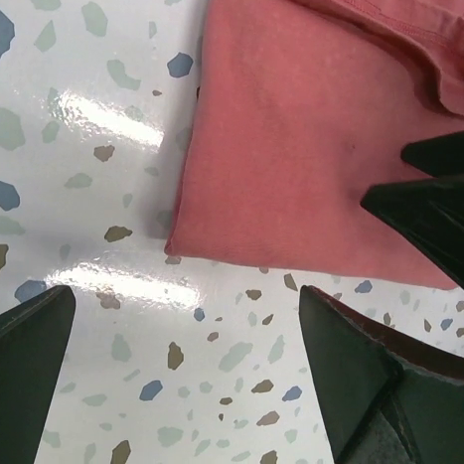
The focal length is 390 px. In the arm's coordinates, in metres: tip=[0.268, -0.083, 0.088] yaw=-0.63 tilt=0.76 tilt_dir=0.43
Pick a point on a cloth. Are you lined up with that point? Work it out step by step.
Cloth: pixel (324, 78)
Spot straight below the gripper: (129, 246)
Gap right in the image: about 0.124 m
Gap up in the image: about 0.099 m
Image right, in the arm's axes = (cos(yaw), sin(yaw)) = (cos(-0.63), sin(-0.63)) = (0.808, -0.589)
Image up, in the arm's axes = (-sin(yaw), cos(yaw)) = (0.589, 0.808)
Move = gap right * image right + gap up * image up = 0.124 * (0.808, -0.589) + 0.099 * (0.589, 0.808) = (0.159, 0.007) m
Goal = tip + move = (0.268, -0.083) + (0.159, 0.007) = (0.427, -0.076) m
Length of the move = sqrt(0.159^2 + 0.007^2) = 0.159 m
Lined up (within 0.02 m)? 0.159 >= 0.02, so no
